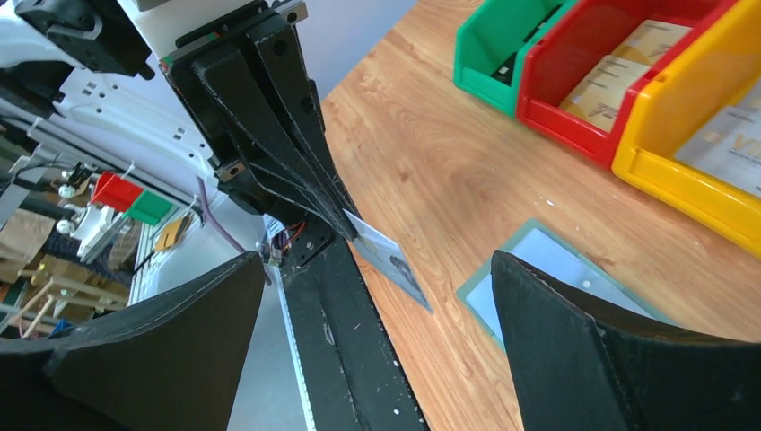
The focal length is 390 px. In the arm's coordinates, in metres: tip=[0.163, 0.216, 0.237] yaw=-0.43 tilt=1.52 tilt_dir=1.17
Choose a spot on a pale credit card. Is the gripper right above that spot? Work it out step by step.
Pale credit card: at (376, 247)
Spot straight below the gripper: (544, 377)
Offset right in the image ~ -0.029 m
Offset up in the image ~ 0.039 m
Image right, in the arm's axes = (cos(yaw), sin(yaw)) = (cos(-0.43), sin(-0.43)) = (0.909, -0.417)
Image up, in the arm's axes = (-sin(yaw), cos(yaw)) = (0.417, 0.909)
Move = offset right * image right + offset up * image up = -0.029 * (0.909, -0.417) + 0.039 * (0.417, 0.909) = (-0.010, 0.048) m
New position = tip + move = (0.163, 0.216) + (-0.010, 0.048) = (0.153, 0.264) m
Length of the move = sqrt((-0.010)**2 + 0.048**2) = 0.049 m
Lined up (within 0.02 m)? 0.049 >= 0.02, so no
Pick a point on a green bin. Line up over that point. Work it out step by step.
Green bin: at (508, 24)
Spot straight below the gripper: (544, 377)
Offset right in the image ~ 0.069 m (measured in the arm's xy plane; from this camera angle, the point appears left of the landing spot)
Offset up in the image ~ 0.384 m
Image right, in the arm's axes = (cos(yaw), sin(yaw)) = (cos(-0.43), sin(-0.43)) = (0.909, -0.417)
Image up, in the arm's axes = (-sin(yaw), cos(yaw)) = (0.417, 0.909)
Move = offset right * image right + offset up * image up = 0.069 * (0.909, -0.417) + 0.384 * (0.417, 0.909) = (0.223, 0.320) m
New position = tip + move = (0.163, 0.216) + (0.223, 0.320) = (0.386, 0.536) m
Length of the move = sqrt(0.223**2 + 0.320**2) = 0.390 m
Already lined up (within 0.02 m)? 0.390 >= 0.02, so no
